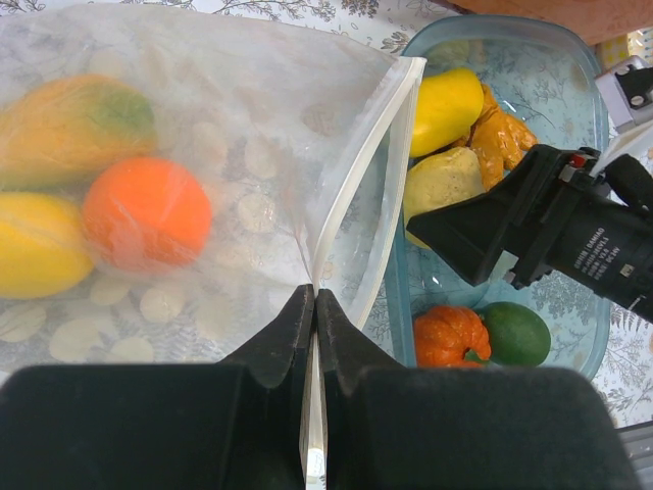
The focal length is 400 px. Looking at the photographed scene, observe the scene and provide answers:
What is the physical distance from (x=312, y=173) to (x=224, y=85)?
0.101m

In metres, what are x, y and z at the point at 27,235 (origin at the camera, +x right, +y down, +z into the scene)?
(-0.176, -0.008, 0.238)

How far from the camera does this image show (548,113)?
0.464 m

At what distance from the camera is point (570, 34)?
1.196ft

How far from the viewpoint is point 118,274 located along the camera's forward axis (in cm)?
28.5

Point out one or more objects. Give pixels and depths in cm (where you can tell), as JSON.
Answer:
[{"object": "zip-top bag", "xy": [235, 102], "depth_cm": 32.8}, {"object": "zipper", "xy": [351, 178]}, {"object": "green fruit", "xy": [515, 333], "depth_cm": 39.0}, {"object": "pumpkin", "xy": [449, 336], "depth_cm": 36.7}, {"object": "blue dish", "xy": [587, 61], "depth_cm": 37.3}]

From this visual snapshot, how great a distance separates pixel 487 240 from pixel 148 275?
244 millimetres

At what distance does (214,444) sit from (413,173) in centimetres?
33.0

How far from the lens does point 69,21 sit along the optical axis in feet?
0.915

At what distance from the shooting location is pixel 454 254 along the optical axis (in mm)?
296

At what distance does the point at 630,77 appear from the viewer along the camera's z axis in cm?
22.8

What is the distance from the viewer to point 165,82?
0.303 meters

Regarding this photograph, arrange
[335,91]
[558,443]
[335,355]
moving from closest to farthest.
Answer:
1. [558,443]
2. [335,355]
3. [335,91]

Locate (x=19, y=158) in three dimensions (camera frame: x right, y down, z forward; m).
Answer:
(-0.183, -0.055, 0.243)

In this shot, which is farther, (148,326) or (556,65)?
(556,65)

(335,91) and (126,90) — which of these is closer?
(126,90)

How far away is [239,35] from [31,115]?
6.49 inches

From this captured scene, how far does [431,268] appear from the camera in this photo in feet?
1.366
